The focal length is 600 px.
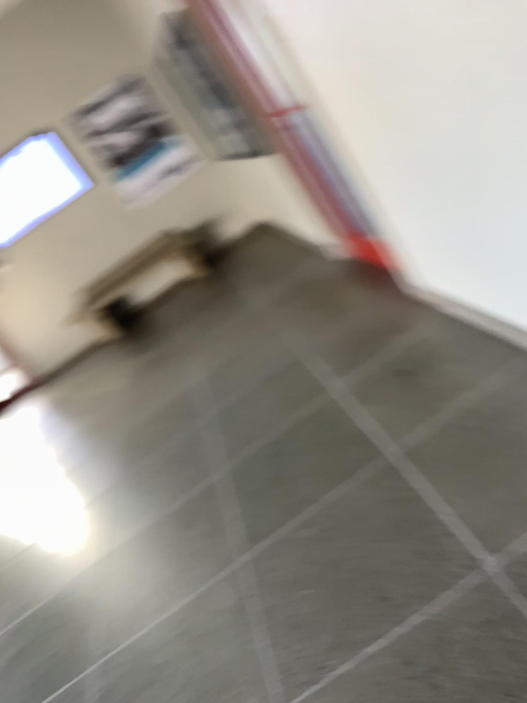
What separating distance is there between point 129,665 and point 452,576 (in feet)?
4.01

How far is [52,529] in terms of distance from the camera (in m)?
3.52

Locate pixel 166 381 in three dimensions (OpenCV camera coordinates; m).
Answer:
(-0.73, 0.23, 4.50)

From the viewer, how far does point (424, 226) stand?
2.38m

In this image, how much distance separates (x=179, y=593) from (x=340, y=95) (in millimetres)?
1990

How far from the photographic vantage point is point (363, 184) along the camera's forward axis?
271 cm

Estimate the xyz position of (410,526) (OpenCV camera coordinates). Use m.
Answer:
(0.46, 0.55, 1.88)

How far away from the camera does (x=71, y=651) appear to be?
244 cm

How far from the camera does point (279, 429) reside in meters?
2.86

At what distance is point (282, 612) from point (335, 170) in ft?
6.64

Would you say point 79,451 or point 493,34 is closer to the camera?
point 493,34

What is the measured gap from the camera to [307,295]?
4.15 meters

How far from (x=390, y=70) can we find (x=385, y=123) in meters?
0.29

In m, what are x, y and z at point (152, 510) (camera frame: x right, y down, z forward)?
(-0.56, 0.79, 2.99)

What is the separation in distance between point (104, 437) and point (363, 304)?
2.13 meters

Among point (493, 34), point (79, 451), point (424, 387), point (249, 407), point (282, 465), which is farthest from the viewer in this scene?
point (79, 451)

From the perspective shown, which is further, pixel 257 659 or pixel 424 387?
pixel 424 387

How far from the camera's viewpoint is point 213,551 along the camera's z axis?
7.84 ft

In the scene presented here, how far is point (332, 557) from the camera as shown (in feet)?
6.47

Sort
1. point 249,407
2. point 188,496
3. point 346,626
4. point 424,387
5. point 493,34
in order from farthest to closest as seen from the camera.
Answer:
1. point 249,407
2. point 188,496
3. point 424,387
4. point 346,626
5. point 493,34

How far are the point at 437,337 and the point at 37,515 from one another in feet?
8.91

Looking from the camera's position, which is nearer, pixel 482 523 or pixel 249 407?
pixel 482 523

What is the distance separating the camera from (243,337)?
4.23 m
